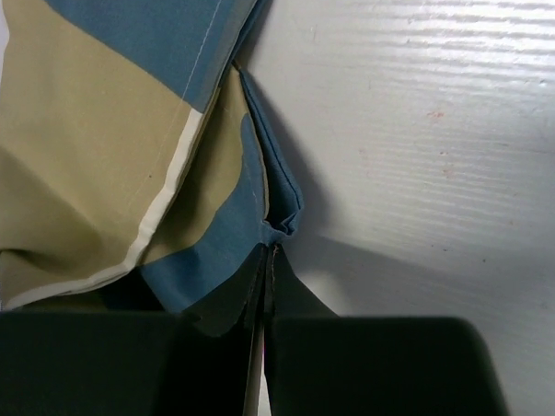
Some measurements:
**I'd like the distance from the camera to pixel (504,160). Measure in mm.**
~121 millimetres

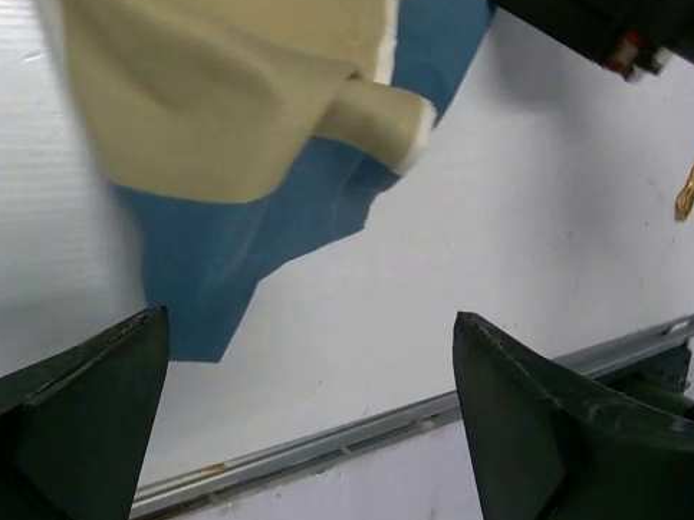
**I'd like the distance from the camera to pixel (576,211). Measure in mm.**
~445 millimetres

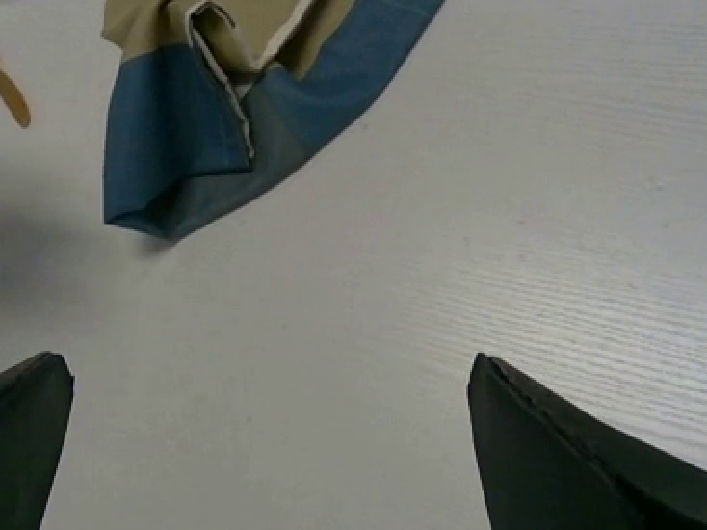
**I'd like the distance from the camera to pixel (149,388). Measure in mm.**
~507 millimetres

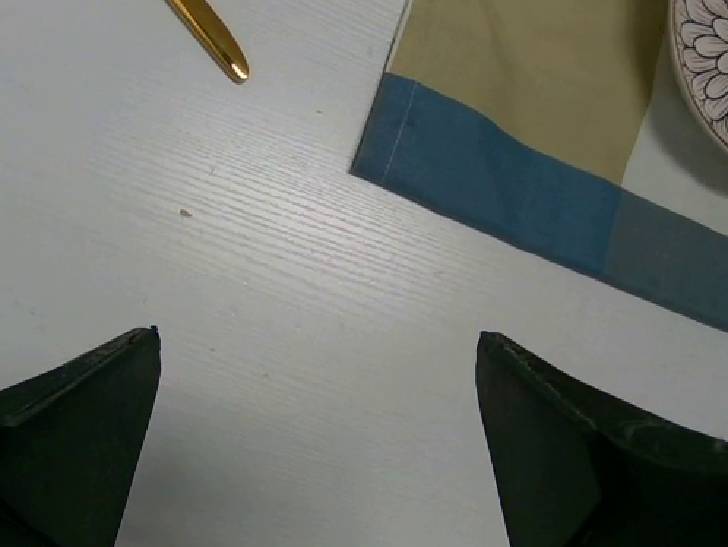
**I'd like the distance from the camera to pixel (648,129). Measure in mm.**
~404 millimetres

